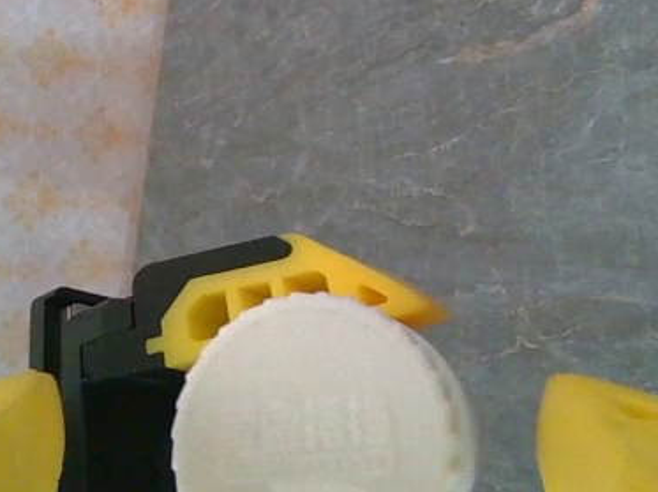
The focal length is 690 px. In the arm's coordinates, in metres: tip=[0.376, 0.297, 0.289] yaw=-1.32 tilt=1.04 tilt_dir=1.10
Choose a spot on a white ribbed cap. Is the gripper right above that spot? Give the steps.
White ribbed cap: pixel (329, 447)
Going straight down, the gripper lands at: (366, 397)
Offset right in the image: about -0.004 m
Offset up in the image: about -0.006 m
Image right, in the arm's axes = (cos(yaw), sin(yaw)) = (cos(-1.32), sin(-1.32)) = (0.248, -0.969)
Image up, in the arm's axes = (-sin(yaw), cos(yaw)) = (0.969, 0.248)
Move = offset right * image right + offset up * image up = -0.004 * (0.248, -0.969) + (-0.006) * (0.969, 0.248) = (-0.007, 0.002) m
New position = tip + move = (0.376, 0.297) + (-0.007, 0.002) = (0.369, 0.299) m
Length of the move = sqrt((-0.007)^2 + 0.002^2) = 0.007 m
Lined up (within 0.02 m)? 0.007 < 0.02, so yes
